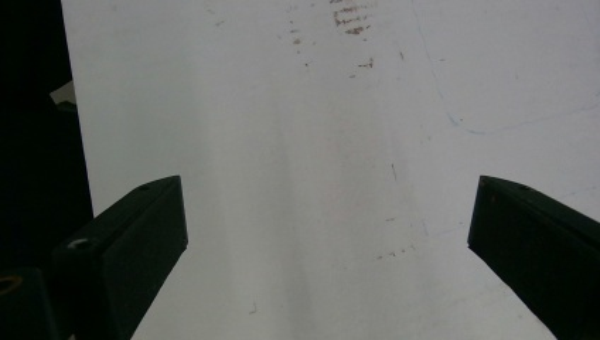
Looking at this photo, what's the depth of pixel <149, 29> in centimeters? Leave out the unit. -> 25.6
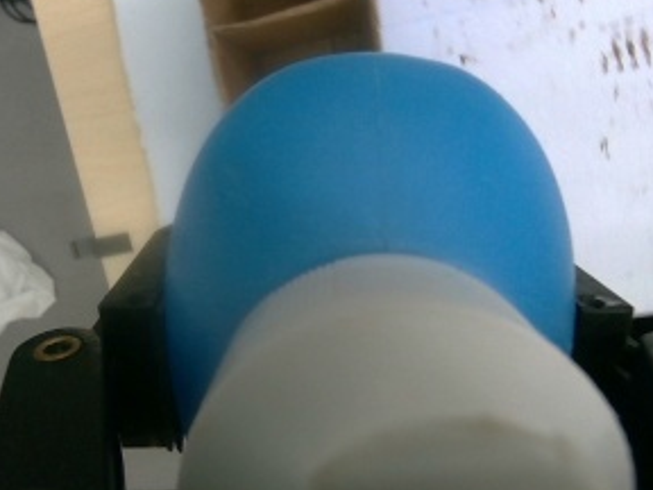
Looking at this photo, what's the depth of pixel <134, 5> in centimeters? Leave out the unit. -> 44.4
